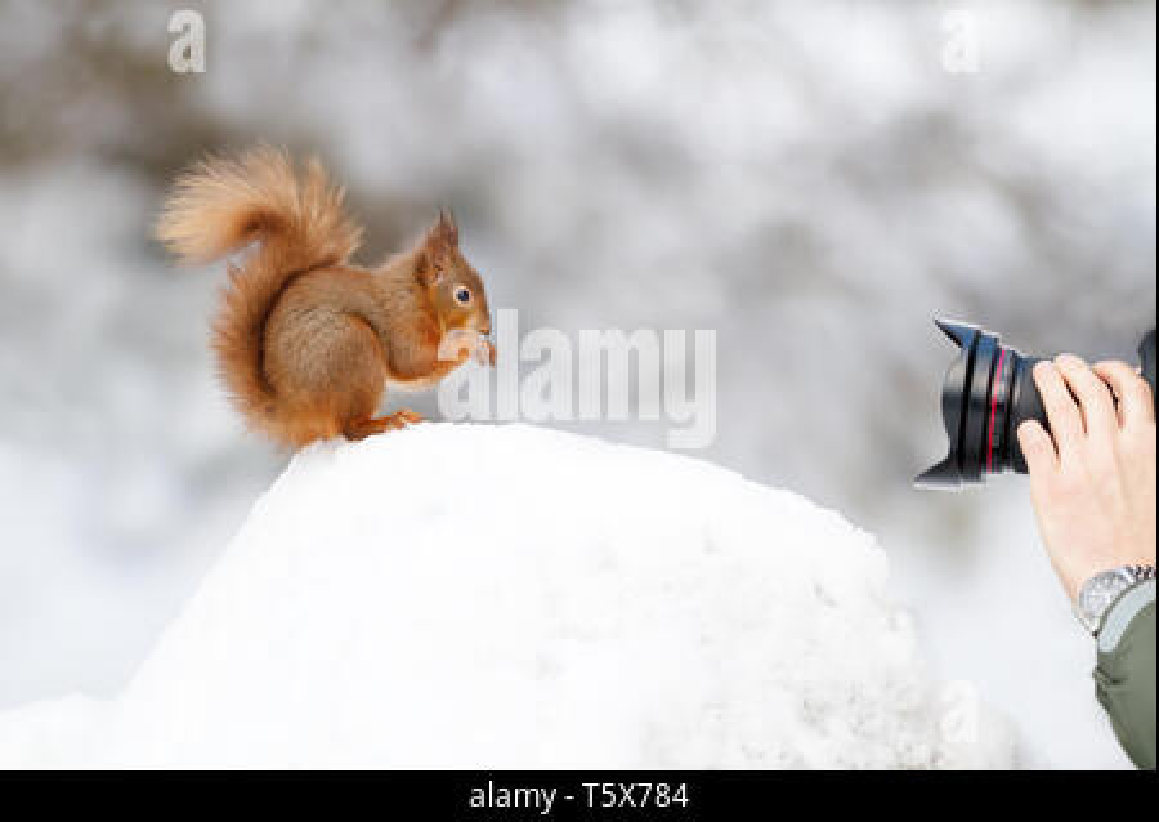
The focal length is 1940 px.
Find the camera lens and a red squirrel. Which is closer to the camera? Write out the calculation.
Camera lens: at (982, 408), depth: about 97.7 cm
Red squirrel: at (320, 300), depth: about 120.3 cm
Comparison: 97.7 < 120.3
Closer to the camera: camera lens
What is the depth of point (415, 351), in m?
1.24
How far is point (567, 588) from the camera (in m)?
0.99
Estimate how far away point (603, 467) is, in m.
1.07
